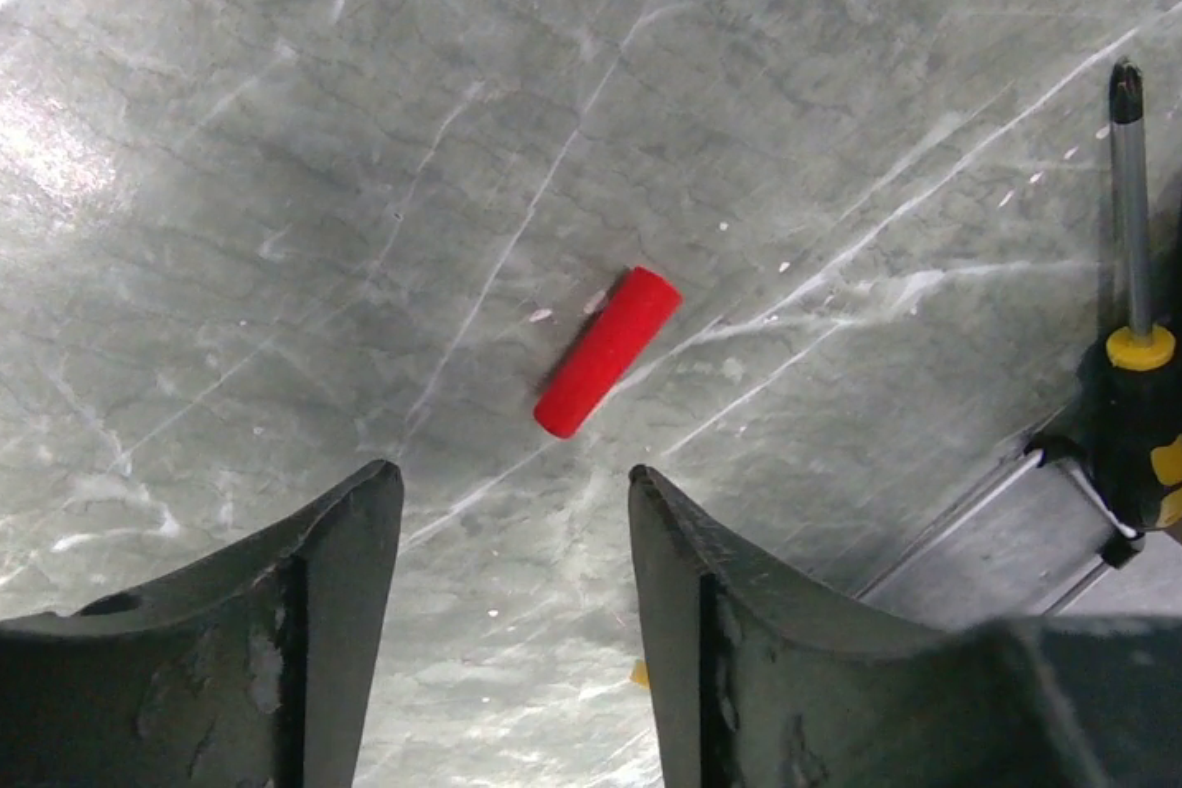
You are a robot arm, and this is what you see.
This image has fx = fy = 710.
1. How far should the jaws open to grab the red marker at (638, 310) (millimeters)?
12mm
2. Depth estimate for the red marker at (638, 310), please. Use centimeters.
15cm from the camera.
